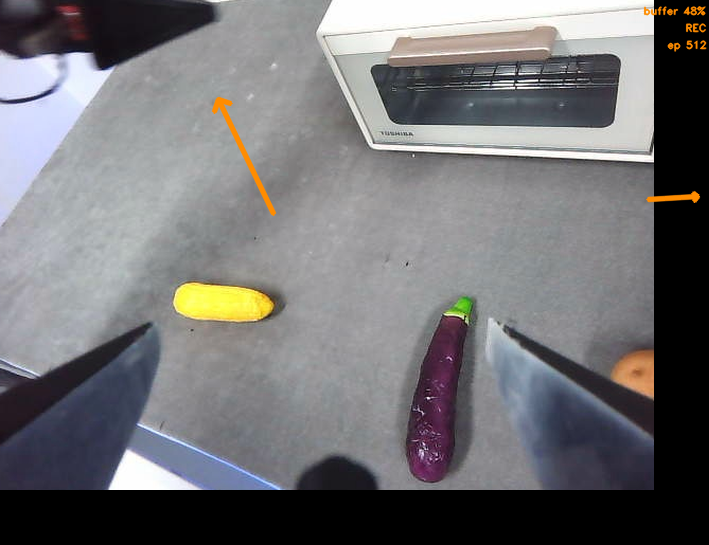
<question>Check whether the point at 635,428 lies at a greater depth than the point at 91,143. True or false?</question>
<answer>false</answer>
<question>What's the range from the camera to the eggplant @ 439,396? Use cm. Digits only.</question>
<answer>41.4</answer>
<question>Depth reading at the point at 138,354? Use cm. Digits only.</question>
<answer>11.3</answer>
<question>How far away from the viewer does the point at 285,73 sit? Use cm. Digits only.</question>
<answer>78.1</answer>
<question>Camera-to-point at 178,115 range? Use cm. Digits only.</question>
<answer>83.4</answer>
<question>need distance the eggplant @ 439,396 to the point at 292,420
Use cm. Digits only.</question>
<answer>16.2</answer>
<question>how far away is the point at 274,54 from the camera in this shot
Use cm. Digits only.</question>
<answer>81.8</answer>
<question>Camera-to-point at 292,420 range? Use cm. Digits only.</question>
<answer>49.3</answer>
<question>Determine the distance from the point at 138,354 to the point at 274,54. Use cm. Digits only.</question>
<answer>79.0</answer>
